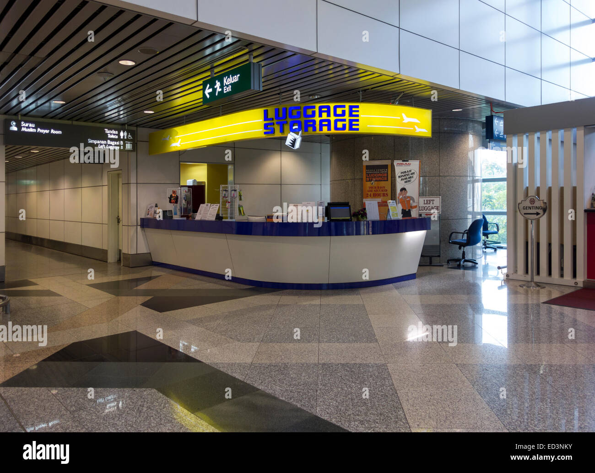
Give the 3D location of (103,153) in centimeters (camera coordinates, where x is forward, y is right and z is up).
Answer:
(897, -388, 166)

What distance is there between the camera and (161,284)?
7.73 meters

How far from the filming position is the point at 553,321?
5.10m

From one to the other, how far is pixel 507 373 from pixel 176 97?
6.36m

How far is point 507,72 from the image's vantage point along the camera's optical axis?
8852 mm

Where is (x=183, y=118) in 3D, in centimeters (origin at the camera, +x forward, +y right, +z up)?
(941, -240, 248)

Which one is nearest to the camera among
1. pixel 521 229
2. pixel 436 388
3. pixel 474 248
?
pixel 436 388

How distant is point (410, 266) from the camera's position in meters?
7.88

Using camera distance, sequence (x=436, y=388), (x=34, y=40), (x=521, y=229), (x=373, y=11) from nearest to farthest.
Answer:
1. (x=436, y=388)
2. (x=34, y=40)
3. (x=373, y=11)
4. (x=521, y=229)

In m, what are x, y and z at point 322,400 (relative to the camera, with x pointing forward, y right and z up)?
(3.08, 0.17, -1.13)

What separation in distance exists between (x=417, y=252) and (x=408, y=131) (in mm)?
2127

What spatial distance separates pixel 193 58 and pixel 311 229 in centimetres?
285

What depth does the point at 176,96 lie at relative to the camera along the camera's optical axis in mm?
7398

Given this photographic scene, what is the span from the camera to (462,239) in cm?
963

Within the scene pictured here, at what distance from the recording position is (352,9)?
20.2ft

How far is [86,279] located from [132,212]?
6.42ft

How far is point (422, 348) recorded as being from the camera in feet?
13.8

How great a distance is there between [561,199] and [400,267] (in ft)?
9.71

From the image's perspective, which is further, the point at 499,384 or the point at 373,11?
the point at 373,11

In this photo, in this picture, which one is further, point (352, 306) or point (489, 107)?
point (489, 107)

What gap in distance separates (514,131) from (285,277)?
4813 millimetres

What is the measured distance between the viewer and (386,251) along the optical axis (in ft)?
23.9
